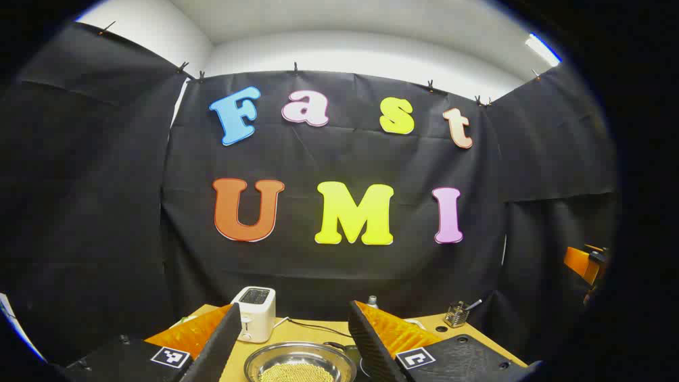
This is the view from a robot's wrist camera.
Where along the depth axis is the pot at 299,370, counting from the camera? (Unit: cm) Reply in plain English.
The distance between the lens and the pot at 299,370 is 35.9 cm.
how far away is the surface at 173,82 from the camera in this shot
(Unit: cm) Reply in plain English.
Relative to the camera, the surface at 173,82 sits at a depth of 74.1 cm.
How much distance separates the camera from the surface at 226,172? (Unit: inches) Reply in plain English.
The surface at 226,172 lies at roughly 33.8 in from the camera.
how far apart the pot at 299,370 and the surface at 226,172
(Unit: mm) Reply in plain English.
Measured point to point, the pot at 299,370 and the surface at 226,172 are 898 mm apart.
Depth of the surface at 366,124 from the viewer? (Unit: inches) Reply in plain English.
In this image, the depth of the surface at 366,124 is roughly 40.4 in.
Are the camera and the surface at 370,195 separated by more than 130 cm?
no
